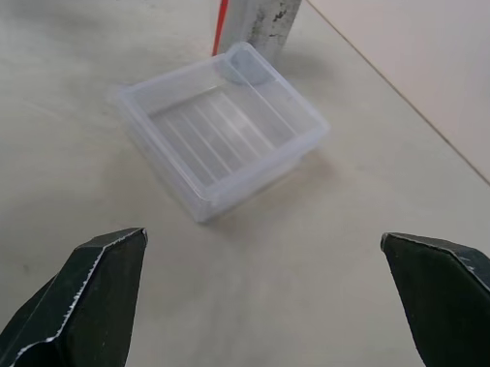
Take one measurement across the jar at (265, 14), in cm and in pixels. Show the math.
Physical size ≈ 5.4 cm
Opposite edges: (219, 7), (294, 19)
Apparent size = √((294 - 219)² + (19 - 7)²) = 76 px
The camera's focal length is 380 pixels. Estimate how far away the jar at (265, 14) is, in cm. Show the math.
Distance from the camera = focal length × physical size / apparent size = 380 × 5.4 / 76 = 27.0 cm
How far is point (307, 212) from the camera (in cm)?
25.2
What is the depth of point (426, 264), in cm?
8.2
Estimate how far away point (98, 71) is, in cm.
27.5
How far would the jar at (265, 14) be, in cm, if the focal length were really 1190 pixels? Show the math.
Distance from the camera = focal length × physical size / apparent size = 1190 × 5.4 / 76 = 84.6 cm
